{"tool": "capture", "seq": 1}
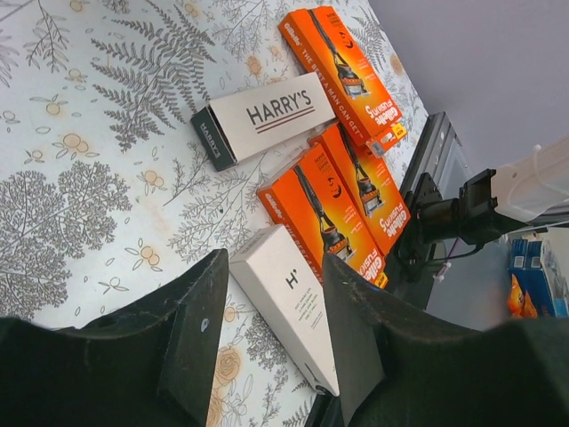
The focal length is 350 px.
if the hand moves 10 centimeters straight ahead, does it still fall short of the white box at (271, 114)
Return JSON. {"answer": true}
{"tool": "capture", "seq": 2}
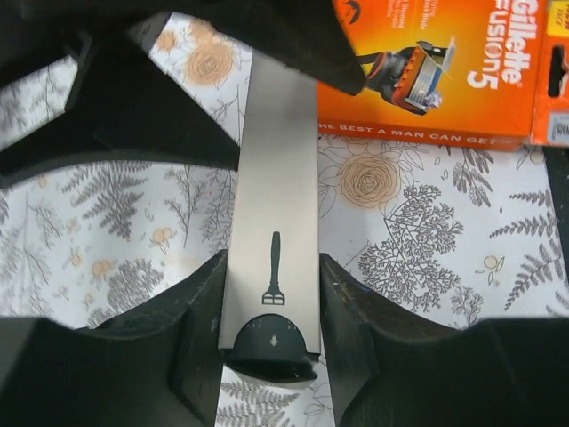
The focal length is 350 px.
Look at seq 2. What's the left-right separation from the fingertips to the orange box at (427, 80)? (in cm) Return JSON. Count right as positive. {"right_cm": 9.7}
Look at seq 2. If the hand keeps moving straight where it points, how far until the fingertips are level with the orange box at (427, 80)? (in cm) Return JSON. {"answer_cm": 12.8}
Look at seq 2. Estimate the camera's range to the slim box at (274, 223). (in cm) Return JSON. {"answer_cm": 13.2}
